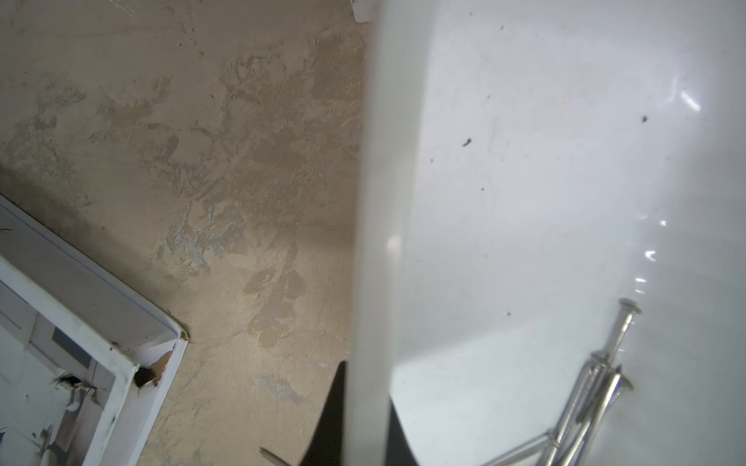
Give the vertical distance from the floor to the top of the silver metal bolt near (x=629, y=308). ~0.024 meters.
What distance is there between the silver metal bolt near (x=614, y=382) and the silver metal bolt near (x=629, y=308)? ~0.038 meters.
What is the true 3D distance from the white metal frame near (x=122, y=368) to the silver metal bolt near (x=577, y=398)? ~0.259 meters.
